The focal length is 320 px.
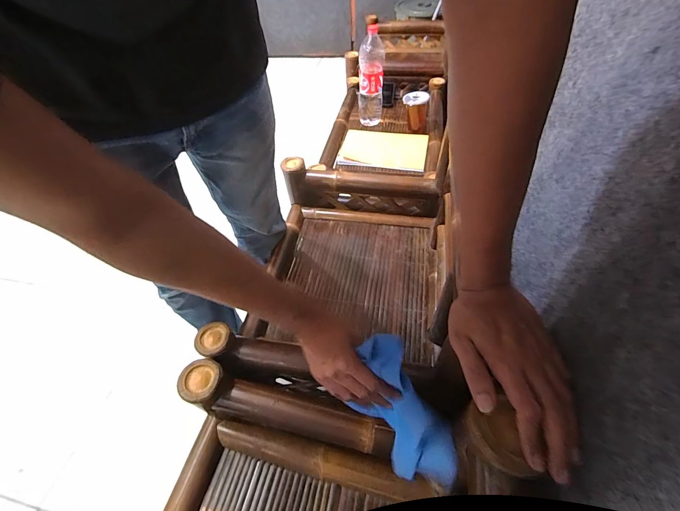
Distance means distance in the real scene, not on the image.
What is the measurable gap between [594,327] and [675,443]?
0.355 feet

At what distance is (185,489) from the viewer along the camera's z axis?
556 millimetres

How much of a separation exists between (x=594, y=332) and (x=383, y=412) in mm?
305

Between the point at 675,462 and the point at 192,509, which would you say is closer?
the point at 675,462

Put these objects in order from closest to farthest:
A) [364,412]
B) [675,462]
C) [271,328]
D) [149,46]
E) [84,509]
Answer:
[675,462], [149,46], [364,412], [271,328], [84,509]

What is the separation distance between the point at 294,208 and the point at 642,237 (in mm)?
847

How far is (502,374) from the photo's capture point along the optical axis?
29.6 centimetres

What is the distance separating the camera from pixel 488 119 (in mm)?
237

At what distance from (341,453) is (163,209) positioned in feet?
1.655

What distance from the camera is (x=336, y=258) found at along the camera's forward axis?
88.5cm

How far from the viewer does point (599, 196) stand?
29.9 cm

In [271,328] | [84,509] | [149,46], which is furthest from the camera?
[84,509]

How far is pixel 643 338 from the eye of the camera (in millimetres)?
228

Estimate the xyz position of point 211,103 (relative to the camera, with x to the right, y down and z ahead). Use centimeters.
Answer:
(-19.9, -23.4, 48.9)

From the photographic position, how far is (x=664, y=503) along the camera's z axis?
0.644 feet

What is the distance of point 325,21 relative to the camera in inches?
90.00

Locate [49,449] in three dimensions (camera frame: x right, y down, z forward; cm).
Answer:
(-86.0, 57.2, 93.8)

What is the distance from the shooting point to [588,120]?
341 mm

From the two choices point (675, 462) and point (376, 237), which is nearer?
point (675, 462)

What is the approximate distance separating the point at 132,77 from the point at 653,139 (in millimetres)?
536

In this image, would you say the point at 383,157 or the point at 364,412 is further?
the point at 383,157

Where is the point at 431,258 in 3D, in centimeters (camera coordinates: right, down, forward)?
(24.5, 0.7, 84.9)

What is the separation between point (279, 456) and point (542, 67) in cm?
66.5
